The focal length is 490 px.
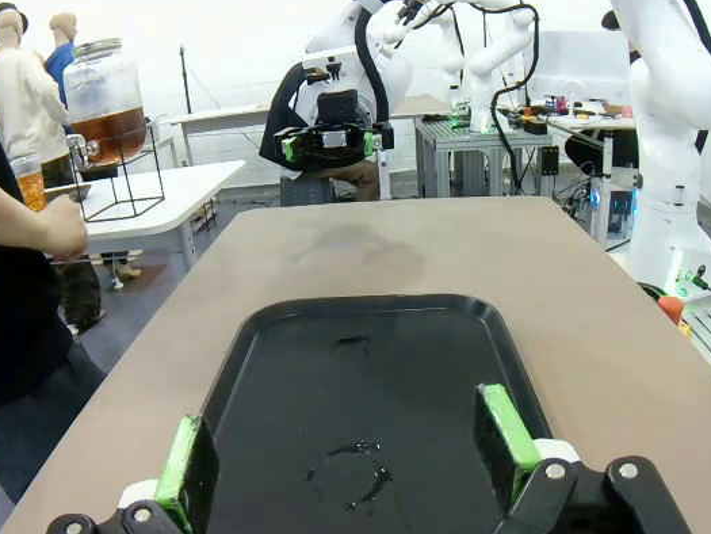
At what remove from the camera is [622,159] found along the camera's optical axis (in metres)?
2.544

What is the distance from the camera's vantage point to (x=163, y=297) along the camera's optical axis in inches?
102.75

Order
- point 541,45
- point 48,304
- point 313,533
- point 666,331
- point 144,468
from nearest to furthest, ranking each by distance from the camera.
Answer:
point 313,533
point 144,468
point 666,331
point 48,304
point 541,45

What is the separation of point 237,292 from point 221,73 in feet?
12.018

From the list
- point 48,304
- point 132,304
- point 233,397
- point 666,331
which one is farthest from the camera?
point 132,304

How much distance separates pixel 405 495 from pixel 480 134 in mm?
2361

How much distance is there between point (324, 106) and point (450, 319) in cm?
33.6

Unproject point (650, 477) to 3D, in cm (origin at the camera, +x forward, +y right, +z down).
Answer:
(9.1, 6.9, 4.8)

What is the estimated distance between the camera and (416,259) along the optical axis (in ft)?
2.152

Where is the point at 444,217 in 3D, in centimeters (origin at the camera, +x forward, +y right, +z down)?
(80.9, 15.1, -8.3)

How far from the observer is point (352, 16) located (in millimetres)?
696

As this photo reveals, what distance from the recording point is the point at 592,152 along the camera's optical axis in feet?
8.409

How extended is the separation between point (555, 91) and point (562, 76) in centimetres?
10.1

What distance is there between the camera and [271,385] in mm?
424

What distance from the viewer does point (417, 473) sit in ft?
1.053

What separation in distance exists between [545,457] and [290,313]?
441 mm

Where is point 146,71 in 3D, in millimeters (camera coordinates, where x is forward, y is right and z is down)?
(3649, -1748, -1668)

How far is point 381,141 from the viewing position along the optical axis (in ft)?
1.986

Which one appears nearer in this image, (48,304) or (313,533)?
(313,533)

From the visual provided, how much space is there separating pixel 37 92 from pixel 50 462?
2.081m

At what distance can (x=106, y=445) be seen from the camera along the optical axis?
1.152 feet

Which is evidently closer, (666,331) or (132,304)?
(666,331)

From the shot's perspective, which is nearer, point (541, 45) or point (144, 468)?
point (144, 468)
